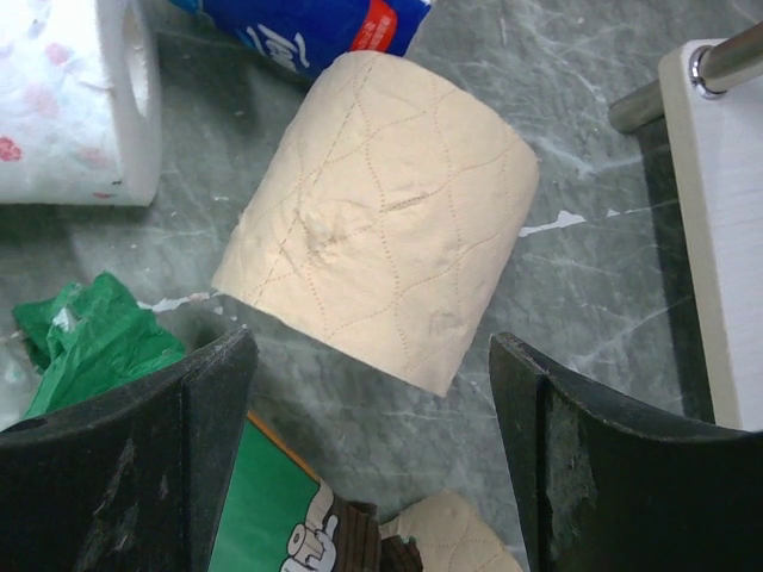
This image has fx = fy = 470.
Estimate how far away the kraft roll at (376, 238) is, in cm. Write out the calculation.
True size ≈ 10.5 cm
Endpoints: (324, 343), (453, 86)
Size in pixels = √((453 − 324)² + (343 − 86)²) = 288 px
Depth = focal length × true size / size in pixels = 470 × 10.5 / 288 = 17.1 cm
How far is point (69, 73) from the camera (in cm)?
14.3
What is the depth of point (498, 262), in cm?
19.4
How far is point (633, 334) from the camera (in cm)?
32.2
